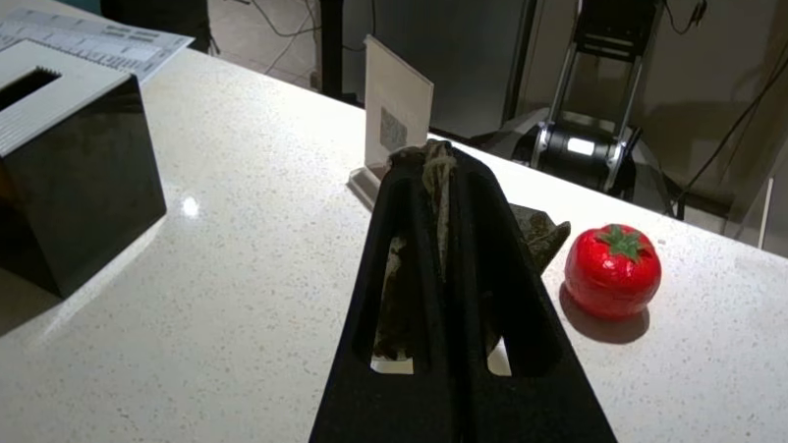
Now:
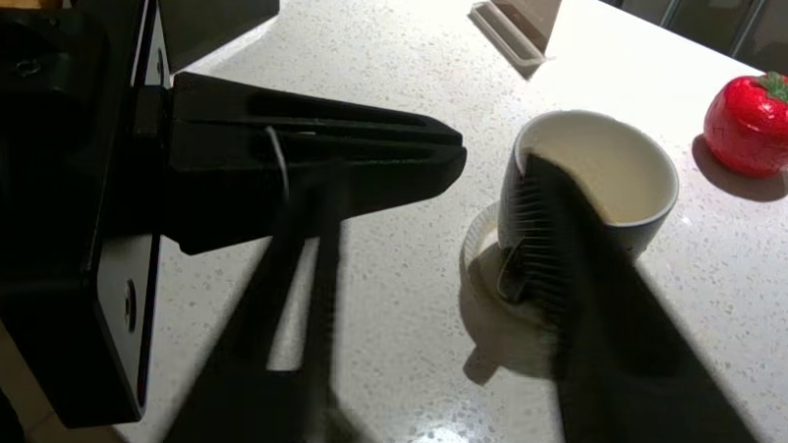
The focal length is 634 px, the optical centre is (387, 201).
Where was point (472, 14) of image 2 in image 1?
[350, 183]
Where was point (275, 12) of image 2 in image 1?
[163, 212]
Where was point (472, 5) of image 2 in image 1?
[349, 173]
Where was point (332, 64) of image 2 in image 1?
[220, 261]
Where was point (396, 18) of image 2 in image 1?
[279, 198]
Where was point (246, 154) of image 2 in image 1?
out of view
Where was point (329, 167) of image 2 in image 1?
out of view
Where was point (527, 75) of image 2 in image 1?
hidden
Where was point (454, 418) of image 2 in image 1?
out of view
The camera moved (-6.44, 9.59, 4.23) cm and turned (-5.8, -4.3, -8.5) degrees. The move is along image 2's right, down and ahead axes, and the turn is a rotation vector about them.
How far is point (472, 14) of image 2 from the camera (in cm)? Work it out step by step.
In image 1: (350, 183)
Lens distortion: small
With the camera's turn undone = (350, 183) rotated by (5.8, 4.3, 8.5) degrees = (405, 117)
Disparity in y = 117 - 14 = 103 px
Pixels from centre = 117 - 201 = -84 px
Depth = (focal length × move down - pixels from centre × move ahead) / disparity = (634 × 9.59 - (-84) × 4.23) / 103 = (6080.06 - (-355.32)) / 103 = 6435.38 / 103 = 62.5 cm
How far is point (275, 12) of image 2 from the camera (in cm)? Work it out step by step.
In image 1: (163, 212)
Lens distortion: small
With the camera's turn undone = (163, 212) rotated by (5.8, 4.3, 8.5) degrees = (219, 119)
Disparity in y = 119 - 12 = 107 px
Pixels from centre = 119 - 201 = -82 px
Depth = (focal length × move down - pixels from centre × move ahead) / disparity = (634 × 9.59 - (-82) × 4.23) / 107 = (6080.06 - (-346.86)) / 107 = 6426.92 / 107 = 60.1 cm
